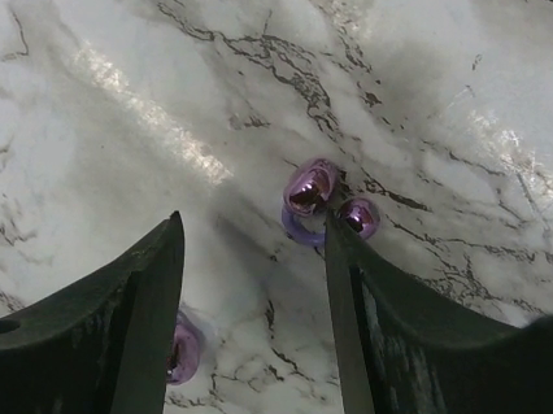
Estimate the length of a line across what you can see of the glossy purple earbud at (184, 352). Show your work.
True size ≈ 2.0 cm
Opposite edges: (178, 385), (191, 324)
Size in pixels = √((191 - 178)² + (385 - 324)²) = 62 px
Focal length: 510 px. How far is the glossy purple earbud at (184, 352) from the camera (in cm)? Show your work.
Distance = focal length × true size / size in pixels = 510 × 2.0 / 62 = 16.5 cm
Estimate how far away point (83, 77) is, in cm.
17.0
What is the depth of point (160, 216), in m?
0.17
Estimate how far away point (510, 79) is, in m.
0.14
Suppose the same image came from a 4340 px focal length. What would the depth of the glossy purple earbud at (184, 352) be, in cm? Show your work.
Distance = focal length × true size / size in pixels = 4340 × 2.0 / 62 = 140.0 cm
